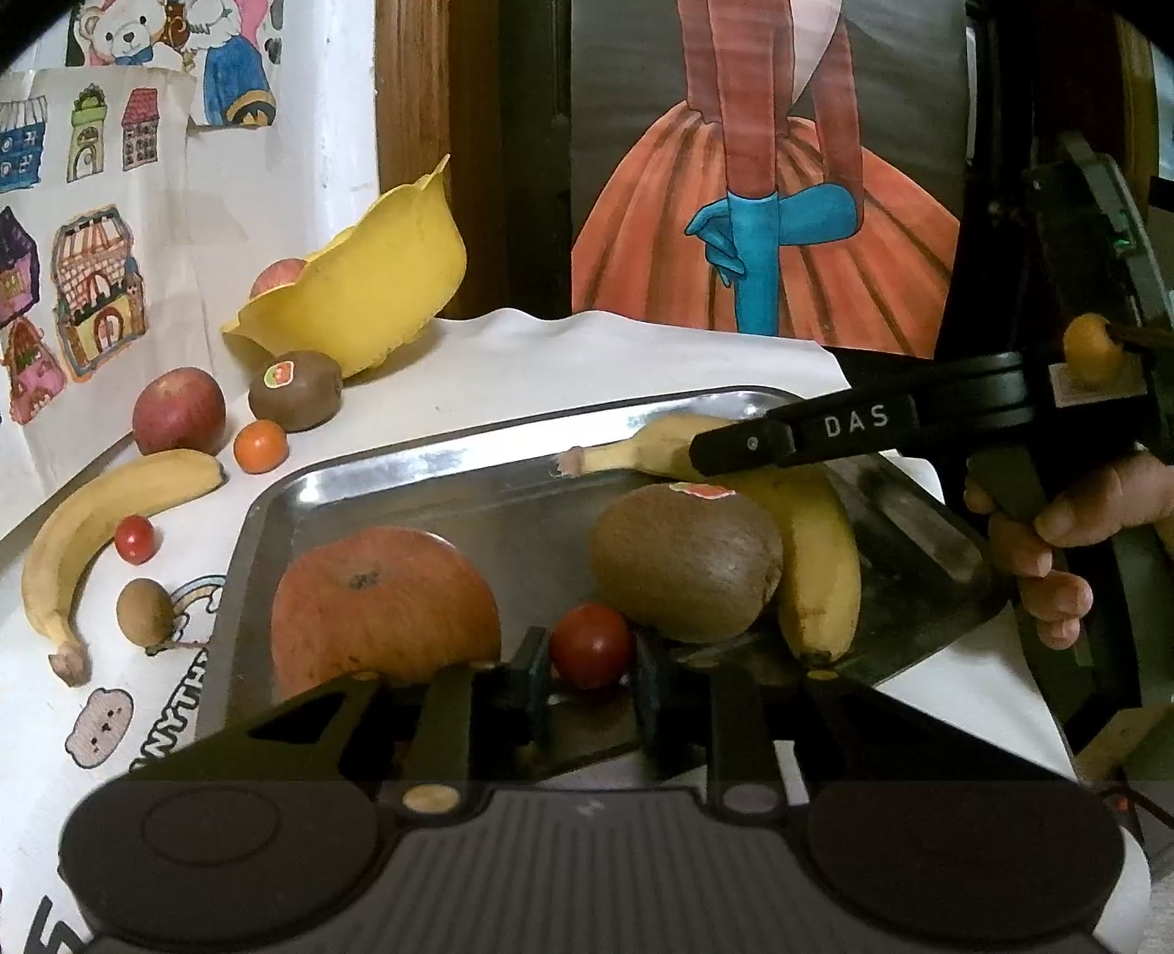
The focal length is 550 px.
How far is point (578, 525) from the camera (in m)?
0.235
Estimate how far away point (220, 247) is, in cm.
32.9
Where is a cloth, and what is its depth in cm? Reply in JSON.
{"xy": [503, 365], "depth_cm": 41.0}
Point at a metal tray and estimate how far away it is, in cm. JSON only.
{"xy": [486, 488], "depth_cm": 25.9}
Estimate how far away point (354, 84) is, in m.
0.397
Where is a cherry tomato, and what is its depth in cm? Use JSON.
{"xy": [588, 641], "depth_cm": 14.2}
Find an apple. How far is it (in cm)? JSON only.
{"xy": [181, 405], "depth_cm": 25.7}
